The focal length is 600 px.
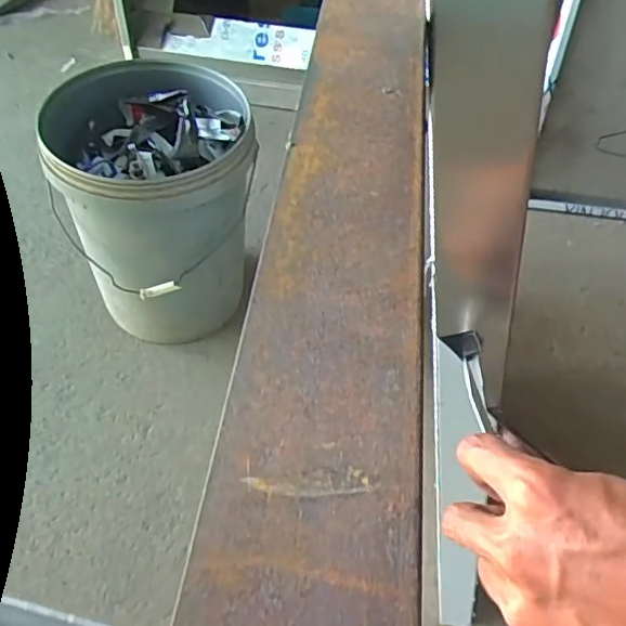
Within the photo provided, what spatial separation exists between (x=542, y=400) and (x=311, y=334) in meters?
1.04

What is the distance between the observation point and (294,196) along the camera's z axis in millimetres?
153

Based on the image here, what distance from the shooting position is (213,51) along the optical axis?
1.55 meters

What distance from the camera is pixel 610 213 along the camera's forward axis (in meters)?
1.39

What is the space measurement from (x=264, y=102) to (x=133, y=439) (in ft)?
3.24

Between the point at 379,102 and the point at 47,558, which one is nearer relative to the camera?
the point at 379,102

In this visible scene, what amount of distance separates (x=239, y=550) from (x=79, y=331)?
110.1cm

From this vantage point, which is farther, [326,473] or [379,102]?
[379,102]

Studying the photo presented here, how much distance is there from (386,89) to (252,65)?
4.902 ft

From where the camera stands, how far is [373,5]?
0.22 metres

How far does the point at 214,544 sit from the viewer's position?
9.8 centimetres

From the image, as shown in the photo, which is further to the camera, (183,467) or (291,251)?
(183,467)

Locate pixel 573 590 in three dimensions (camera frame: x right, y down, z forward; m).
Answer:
(0.101, 0.108, 0.235)

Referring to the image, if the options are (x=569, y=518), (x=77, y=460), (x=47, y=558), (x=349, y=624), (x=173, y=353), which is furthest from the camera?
(x=173, y=353)

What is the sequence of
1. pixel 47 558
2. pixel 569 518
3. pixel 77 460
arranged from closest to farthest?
pixel 569 518, pixel 47 558, pixel 77 460

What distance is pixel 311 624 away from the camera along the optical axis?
90 millimetres

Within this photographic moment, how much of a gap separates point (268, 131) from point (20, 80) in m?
0.67

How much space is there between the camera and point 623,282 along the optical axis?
4.183 ft

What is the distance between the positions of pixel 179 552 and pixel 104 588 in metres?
0.11

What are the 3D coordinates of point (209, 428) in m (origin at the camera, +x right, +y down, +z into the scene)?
(-0.172, 0.191, 1.002)

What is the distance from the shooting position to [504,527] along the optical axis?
0.850 ft

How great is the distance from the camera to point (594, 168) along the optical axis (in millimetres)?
1360

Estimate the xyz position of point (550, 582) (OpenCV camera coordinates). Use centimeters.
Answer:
(9.4, 10.6, 23.8)
